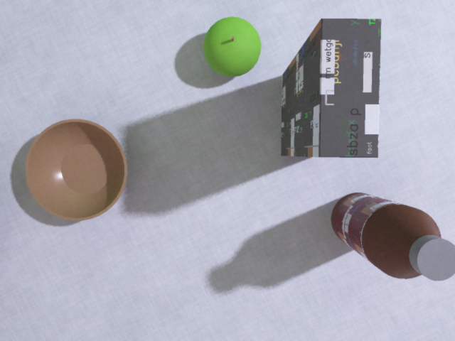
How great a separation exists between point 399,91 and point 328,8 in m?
0.122

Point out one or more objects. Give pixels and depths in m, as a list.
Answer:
- box (333, 91): 0.272 m
- bottle (394, 237): 0.326 m

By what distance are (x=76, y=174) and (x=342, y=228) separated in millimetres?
295

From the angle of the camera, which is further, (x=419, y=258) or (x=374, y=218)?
(x=374, y=218)

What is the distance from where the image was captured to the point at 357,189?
1.553 feet

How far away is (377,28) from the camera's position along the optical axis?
0.888 ft

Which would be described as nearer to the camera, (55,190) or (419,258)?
(419,258)

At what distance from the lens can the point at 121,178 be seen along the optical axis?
454 mm

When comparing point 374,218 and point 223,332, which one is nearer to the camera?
point 374,218

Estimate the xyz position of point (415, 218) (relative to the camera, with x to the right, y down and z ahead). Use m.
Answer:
(0.149, 0.038, 0.331)

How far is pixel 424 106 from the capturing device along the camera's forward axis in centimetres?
47.0

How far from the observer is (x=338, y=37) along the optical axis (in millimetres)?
271

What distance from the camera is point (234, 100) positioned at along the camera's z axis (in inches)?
18.49

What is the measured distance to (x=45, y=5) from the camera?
18.34 inches

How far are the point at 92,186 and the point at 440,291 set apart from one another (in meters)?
0.414

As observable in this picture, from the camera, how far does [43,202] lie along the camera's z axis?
1.455 feet

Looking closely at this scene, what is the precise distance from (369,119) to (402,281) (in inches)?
11.06

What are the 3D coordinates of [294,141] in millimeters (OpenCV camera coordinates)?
(60, -26, 375)
